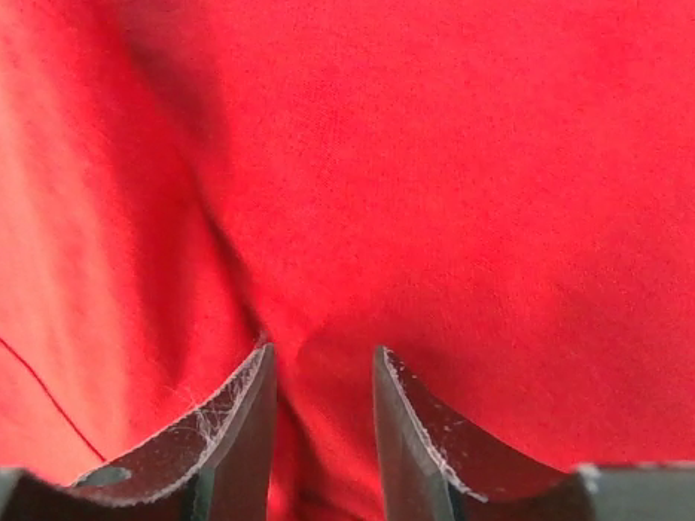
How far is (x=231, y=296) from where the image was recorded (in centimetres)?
16.8

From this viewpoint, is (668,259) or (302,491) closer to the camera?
(668,259)

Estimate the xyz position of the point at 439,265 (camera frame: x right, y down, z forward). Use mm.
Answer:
(23, 1, 146)

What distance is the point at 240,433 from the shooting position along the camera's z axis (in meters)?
0.092

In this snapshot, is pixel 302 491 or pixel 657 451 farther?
pixel 302 491

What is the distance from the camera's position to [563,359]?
0.134 meters

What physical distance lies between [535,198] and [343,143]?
5.2 cm

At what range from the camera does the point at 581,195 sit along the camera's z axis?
0.133 metres

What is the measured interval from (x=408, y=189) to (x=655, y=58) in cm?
6.0

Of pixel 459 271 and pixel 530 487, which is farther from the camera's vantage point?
pixel 459 271

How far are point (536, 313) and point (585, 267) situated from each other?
1.5cm

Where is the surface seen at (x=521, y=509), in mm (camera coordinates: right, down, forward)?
(13, 18, 42)

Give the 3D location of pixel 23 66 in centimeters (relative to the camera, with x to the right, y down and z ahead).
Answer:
(-9.1, -5.4, 16.1)

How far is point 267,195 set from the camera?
166mm

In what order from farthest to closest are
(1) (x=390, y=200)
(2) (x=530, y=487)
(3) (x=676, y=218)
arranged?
(1) (x=390, y=200) → (3) (x=676, y=218) → (2) (x=530, y=487)

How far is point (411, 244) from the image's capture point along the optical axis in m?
0.149

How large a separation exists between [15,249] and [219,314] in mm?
78

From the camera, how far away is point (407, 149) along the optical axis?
14.9 cm

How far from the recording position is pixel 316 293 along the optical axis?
0.160 m

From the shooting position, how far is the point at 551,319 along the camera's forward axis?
0.135m

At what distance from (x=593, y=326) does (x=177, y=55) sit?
141 millimetres

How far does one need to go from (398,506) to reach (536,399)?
0.168ft

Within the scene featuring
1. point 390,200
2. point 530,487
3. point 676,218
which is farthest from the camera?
point 390,200
